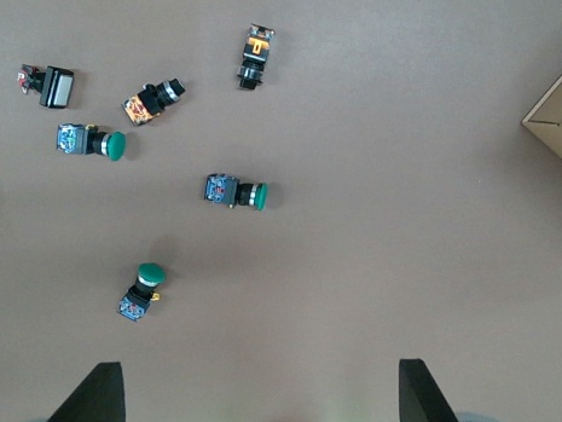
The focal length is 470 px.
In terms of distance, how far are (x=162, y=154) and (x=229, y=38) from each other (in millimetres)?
175

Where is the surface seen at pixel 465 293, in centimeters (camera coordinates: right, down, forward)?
(26.5, 11.7, 66.4)

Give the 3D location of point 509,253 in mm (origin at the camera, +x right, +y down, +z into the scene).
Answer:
(321, 59, 648)

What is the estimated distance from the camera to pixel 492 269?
65.4 cm

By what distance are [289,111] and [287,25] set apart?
0.353 ft

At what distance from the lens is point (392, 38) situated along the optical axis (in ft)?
1.920

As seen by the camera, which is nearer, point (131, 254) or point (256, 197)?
point (256, 197)

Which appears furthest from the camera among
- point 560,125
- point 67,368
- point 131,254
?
point 67,368

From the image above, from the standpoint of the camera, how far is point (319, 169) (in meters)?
0.628

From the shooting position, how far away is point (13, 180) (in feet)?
2.109

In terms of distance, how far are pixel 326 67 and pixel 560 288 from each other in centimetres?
45.6

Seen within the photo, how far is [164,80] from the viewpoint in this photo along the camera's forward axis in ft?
1.989

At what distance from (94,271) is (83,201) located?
0.102 meters

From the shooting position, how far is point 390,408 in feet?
2.329

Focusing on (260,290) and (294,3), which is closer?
(294,3)

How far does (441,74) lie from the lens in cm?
59.4

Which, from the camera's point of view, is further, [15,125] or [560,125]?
[15,125]

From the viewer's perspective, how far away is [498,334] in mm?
677

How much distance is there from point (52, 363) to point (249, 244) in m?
0.352

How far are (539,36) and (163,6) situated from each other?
48.0cm

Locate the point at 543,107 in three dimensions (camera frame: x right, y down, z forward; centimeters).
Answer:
(33.5, -13.3, 58.2)

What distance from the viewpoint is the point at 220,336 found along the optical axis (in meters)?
0.691

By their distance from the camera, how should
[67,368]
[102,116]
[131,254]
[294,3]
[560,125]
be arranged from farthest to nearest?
1. [67,368]
2. [131,254]
3. [102,116]
4. [294,3]
5. [560,125]
